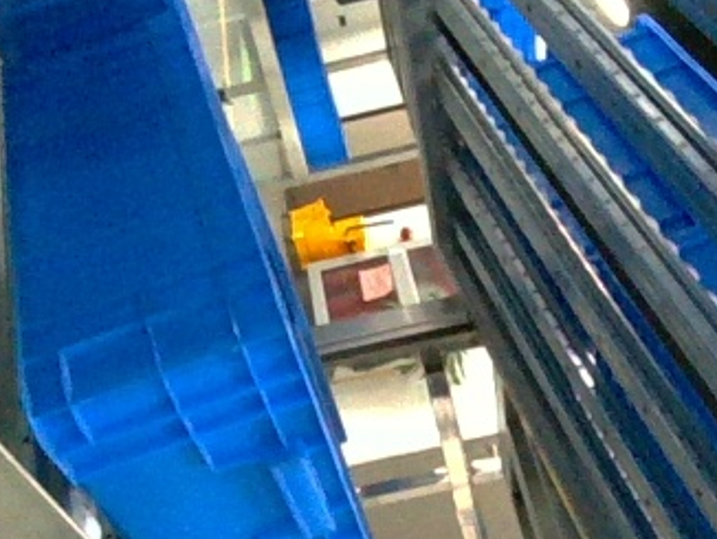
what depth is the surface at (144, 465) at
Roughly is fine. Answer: Looks like 21in.
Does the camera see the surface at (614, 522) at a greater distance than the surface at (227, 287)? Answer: yes
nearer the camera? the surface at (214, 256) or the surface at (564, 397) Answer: The nearer one is the surface at (214, 256).
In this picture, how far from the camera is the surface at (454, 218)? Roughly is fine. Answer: Its depth is about 67in.
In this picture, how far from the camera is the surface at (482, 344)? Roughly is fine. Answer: About 64in.
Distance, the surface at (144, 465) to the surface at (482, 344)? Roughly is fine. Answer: Around 46in, point to point.
